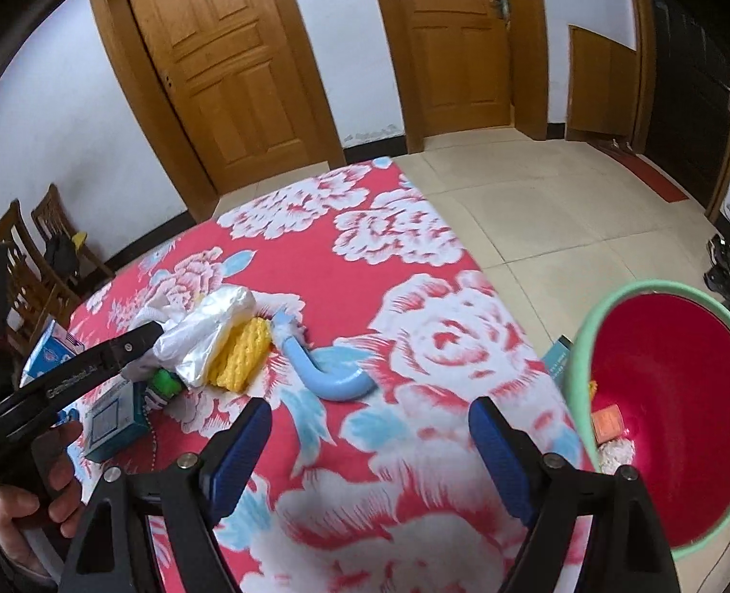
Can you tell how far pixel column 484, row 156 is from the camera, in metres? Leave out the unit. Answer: 1.407
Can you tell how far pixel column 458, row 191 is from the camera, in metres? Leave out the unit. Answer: 1.211
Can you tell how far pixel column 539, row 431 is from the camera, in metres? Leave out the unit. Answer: 0.112
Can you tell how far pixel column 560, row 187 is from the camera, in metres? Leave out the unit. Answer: 1.131
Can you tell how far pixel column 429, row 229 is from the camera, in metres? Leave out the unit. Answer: 0.222
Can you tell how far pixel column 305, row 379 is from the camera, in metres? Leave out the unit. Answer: 0.147
